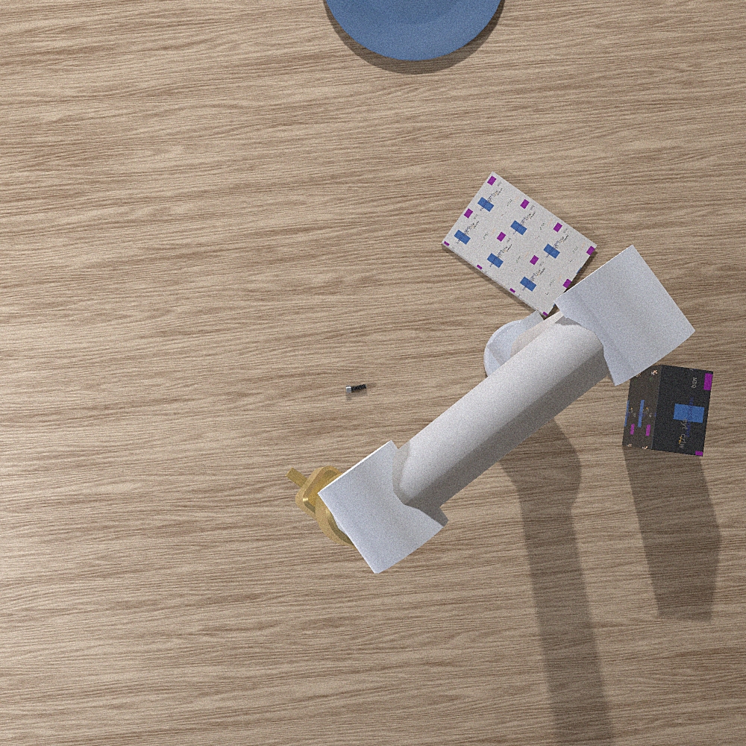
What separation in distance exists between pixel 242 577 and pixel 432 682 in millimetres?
297

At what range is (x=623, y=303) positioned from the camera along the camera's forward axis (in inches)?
37.05

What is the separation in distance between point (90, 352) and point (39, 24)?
1.524 feet

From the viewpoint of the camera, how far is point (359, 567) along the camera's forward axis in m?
1.64

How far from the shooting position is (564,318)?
980 millimetres

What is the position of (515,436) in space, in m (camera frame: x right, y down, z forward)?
(0.118, 0.052, 0.989)

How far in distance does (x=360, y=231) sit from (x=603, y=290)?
29.49 inches

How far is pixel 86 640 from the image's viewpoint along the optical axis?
1639mm

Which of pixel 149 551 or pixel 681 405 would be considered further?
pixel 149 551

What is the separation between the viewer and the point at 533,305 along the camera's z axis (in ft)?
5.37

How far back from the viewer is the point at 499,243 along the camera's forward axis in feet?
5.38

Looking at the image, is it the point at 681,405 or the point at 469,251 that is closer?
the point at 681,405

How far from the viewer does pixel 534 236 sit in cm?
163.9

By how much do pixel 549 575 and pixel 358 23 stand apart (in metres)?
0.80

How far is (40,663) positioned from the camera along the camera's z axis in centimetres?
163.9

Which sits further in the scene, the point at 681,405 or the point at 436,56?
the point at 436,56

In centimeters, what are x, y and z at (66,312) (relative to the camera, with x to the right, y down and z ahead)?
(-42.6, -8.4, 165.4)

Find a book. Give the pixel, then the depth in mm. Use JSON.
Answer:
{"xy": [518, 244], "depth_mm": 1639}
